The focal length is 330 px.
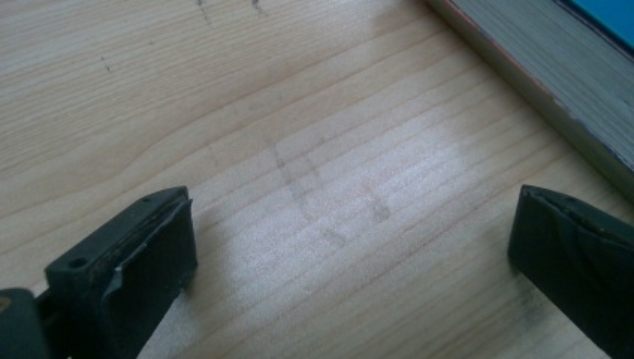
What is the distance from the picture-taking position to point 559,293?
0.07 meters

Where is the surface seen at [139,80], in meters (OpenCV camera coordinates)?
(-0.067, -0.038, 0.122)

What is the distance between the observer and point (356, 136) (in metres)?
0.11

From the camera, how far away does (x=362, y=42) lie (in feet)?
0.42

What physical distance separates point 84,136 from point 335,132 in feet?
0.29

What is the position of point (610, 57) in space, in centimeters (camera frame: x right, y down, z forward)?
(7.3, -3.0, 8.1)

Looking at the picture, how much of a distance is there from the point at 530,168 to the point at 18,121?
179mm

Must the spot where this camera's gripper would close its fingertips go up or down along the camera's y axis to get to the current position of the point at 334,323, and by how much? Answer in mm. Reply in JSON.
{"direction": "down", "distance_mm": 33}

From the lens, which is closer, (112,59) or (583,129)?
(583,129)

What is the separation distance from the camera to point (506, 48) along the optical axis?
0.10 metres

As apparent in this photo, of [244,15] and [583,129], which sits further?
[244,15]

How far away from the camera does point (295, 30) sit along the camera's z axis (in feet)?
0.42

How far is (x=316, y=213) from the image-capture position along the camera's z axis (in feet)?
0.34

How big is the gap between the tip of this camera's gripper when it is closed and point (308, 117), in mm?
32

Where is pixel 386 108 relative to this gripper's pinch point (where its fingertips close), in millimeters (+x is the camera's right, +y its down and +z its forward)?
(15, -33, 2)

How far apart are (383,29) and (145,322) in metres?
0.13

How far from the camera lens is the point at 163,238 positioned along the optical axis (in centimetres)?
7.1

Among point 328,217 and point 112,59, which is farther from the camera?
point 112,59

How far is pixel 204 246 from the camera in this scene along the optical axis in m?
0.10

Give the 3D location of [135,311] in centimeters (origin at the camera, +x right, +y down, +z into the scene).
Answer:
(-3.5, 2.6, 6.2)

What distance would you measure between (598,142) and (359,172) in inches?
2.72

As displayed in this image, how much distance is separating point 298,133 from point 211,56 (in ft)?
0.16

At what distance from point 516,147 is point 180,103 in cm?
11.9

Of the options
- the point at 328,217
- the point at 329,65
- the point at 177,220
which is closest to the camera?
the point at 177,220

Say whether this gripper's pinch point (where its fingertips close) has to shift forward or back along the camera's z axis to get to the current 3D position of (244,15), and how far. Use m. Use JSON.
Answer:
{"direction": "forward", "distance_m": 0.019}

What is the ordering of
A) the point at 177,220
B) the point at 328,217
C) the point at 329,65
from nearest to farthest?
the point at 177,220 → the point at 328,217 → the point at 329,65

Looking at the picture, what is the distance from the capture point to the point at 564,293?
0.231ft
